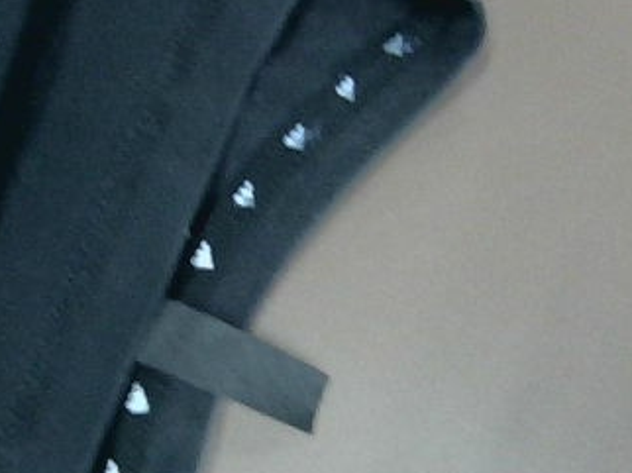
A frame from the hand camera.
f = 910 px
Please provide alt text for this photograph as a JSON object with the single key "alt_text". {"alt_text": "A dark item with a row of small pale marks along its edge and a protruding grey tab, lying on a plain beige surface."}
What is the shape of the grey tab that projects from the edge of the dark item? Roughly rectangular
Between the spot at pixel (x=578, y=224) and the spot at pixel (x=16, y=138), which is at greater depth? spot at pixel (x=578, y=224)
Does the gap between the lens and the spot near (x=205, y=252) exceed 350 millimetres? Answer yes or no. No
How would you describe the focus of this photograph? Soft and slightly blurry
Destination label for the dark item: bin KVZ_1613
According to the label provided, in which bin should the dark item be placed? Bin KVZ_1613
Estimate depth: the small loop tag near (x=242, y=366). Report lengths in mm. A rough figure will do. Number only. 225
